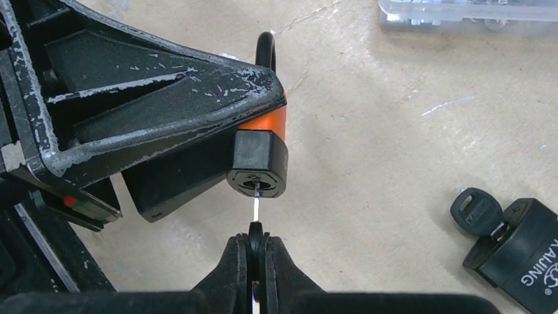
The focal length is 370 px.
Holding which one near the lens would still let the robot see more of the scene, the black padlock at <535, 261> or the key at <477, 212>?
A. the black padlock B. the key
Answer: B.
Would it be wrong to call the black padlock the larger one compared with the key at <477, 212>?
A. yes B. no
Answer: B.
If this photo were turned upside down, which would then appear lower in it: the key at <477, 212> or the black padlock?
A. the black padlock B. the key
Answer: B.
If the black padlock were pushed directly away from the centre of the photo, which way would it move in the image, right or left?
A. left B. right
Answer: B.
If the image is covered over from the top downward, is the key at <477, 212> hidden before the black padlock?
A. no B. yes
Answer: B.
Hit the key at <477, 212> from its left side, as seen in the image: would it move toward the picture's middle?
A. yes B. no
Answer: B.
